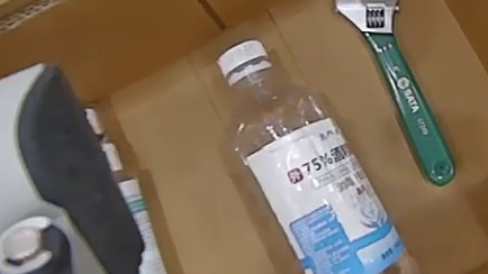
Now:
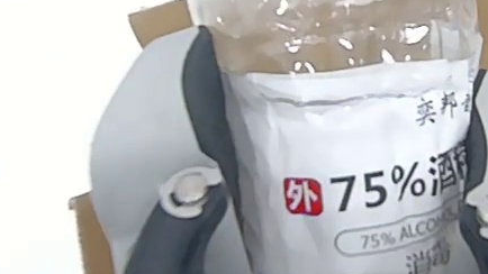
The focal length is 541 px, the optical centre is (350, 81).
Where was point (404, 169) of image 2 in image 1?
moved
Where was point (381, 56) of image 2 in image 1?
moved
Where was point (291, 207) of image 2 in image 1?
moved
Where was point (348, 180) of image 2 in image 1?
moved
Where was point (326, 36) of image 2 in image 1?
moved
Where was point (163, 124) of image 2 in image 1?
moved
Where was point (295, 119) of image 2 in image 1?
moved
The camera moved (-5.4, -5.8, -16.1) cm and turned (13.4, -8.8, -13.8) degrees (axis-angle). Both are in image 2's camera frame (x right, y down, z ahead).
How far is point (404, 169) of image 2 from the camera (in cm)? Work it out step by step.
Match in image 1: it moved, so can't triangulate
Depth ~ 10.6 cm
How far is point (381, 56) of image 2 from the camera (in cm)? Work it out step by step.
Match in image 1: it moved, so can't triangulate
Depth ~ 9.9 cm
